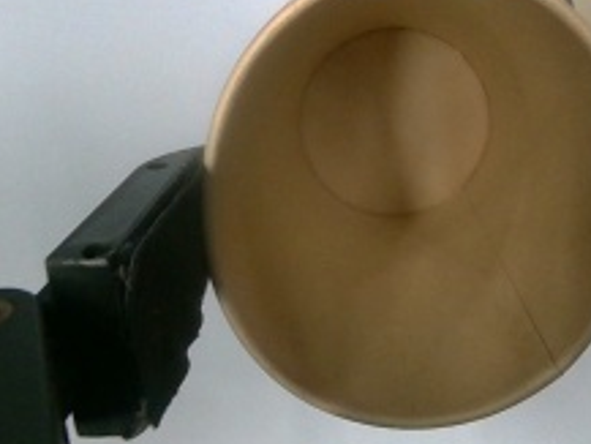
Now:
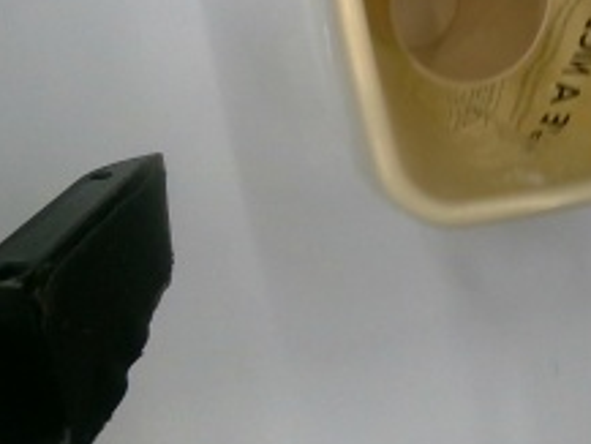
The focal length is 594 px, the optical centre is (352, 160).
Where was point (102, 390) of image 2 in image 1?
on the gripper
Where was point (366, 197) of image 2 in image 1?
hidden
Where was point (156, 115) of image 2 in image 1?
hidden
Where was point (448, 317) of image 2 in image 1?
out of view
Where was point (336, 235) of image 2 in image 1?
hidden
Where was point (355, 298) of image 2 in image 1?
hidden
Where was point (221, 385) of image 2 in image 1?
hidden
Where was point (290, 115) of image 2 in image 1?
hidden
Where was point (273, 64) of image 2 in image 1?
hidden
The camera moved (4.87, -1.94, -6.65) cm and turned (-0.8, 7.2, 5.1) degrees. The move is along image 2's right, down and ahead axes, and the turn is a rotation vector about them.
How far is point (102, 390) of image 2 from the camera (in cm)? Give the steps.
In image 1: it moves with the camera, so can't triangulate
Depth by eye ≈ 7.3 cm
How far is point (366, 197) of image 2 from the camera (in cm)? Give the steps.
In image 1: hidden, so can't triangulate
Depth by eye ≈ 34.6 cm
